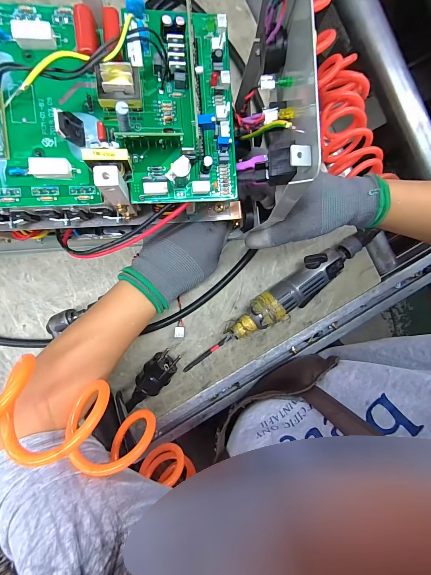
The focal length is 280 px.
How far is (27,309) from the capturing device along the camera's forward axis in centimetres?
36.6

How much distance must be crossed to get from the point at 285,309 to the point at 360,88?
30.8 cm

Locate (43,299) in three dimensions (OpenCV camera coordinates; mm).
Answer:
(-227, 16, 367)

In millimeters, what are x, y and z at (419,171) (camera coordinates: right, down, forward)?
(336, -190, 457)

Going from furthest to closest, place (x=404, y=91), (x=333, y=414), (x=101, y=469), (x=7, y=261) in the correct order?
1. (x=404, y=91)
2. (x=7, y=261)
3. (x=333, y=414)
4. (x=101, y=469)

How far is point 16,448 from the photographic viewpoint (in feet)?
0.600

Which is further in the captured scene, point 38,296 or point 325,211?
point 38,296

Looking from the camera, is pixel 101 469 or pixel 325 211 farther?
pixel 325 211

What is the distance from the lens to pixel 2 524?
0.201 meters

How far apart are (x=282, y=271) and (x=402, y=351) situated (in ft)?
0.567

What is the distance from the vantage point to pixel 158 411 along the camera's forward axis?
39.6cm

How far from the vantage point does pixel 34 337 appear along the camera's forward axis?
36.8cm

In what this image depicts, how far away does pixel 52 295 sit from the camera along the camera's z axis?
1.206 ft

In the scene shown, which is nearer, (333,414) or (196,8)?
(333,414)

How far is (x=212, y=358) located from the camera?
397 millimetres

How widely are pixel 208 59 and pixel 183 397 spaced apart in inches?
14.79

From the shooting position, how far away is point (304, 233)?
0.277m

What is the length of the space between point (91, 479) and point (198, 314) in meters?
0.221

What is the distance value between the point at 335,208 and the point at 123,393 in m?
0.348

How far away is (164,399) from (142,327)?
159 millimetres

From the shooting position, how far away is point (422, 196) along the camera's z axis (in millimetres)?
266

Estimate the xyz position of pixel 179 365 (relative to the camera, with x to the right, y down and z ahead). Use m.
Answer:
(-0.051, 0.110, 0.393)

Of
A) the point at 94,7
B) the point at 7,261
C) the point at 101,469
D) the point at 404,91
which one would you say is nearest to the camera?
the point at 94,7
